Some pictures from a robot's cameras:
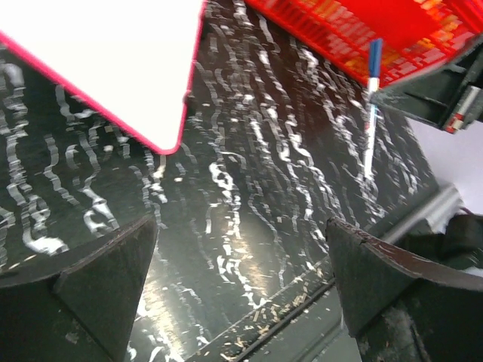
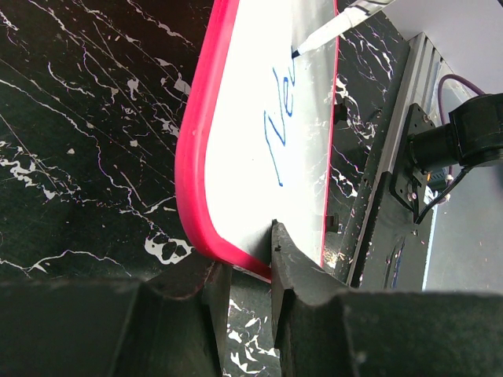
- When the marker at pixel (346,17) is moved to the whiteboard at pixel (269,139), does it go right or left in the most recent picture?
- left
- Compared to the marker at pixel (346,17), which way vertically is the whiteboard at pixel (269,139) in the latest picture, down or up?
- down
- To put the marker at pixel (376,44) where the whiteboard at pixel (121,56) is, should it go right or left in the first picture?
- left
